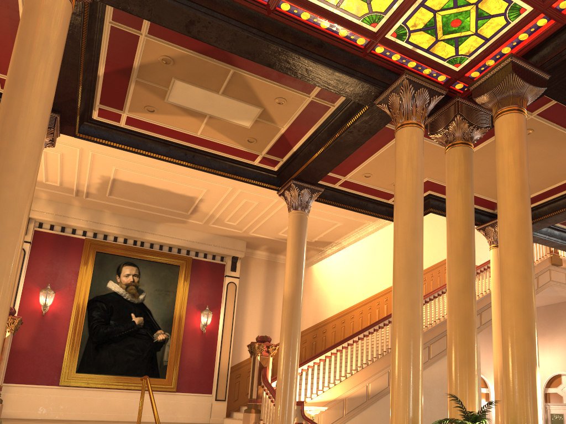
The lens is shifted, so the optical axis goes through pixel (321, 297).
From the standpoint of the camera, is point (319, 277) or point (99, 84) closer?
point (99, 84)

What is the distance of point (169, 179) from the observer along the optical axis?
9.60 meters

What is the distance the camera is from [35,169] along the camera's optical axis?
3.84 m

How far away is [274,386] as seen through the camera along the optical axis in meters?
9.17

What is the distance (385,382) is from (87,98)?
300 inches

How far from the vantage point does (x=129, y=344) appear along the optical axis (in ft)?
37.5

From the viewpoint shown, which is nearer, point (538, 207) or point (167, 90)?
point (167, 90)

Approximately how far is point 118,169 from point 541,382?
14.1 m

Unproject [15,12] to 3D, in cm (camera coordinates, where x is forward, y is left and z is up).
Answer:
(548, 353, 325)

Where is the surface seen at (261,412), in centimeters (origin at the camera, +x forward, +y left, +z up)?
(879, 106, -210)

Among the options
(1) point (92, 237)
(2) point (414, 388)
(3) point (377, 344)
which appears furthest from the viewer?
(3) point (377, 344)

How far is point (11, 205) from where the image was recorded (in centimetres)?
363

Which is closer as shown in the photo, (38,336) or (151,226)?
(38,336)

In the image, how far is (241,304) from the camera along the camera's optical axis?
521 inches

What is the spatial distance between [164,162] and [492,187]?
244 inches

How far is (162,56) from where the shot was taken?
605cm

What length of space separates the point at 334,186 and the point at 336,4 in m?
4.28

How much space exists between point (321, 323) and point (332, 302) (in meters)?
0.80

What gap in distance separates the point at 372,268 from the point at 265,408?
794 cm

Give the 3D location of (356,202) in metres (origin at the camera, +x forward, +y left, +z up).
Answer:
(9.74, -0.70, 1.92)

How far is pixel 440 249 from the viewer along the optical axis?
56.3ft

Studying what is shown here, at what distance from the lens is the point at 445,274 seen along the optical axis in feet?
55.9

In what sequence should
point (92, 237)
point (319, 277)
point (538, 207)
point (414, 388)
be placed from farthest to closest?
point (319, 277) → point (92, 237) → point (538, 207) → point (414, 388)
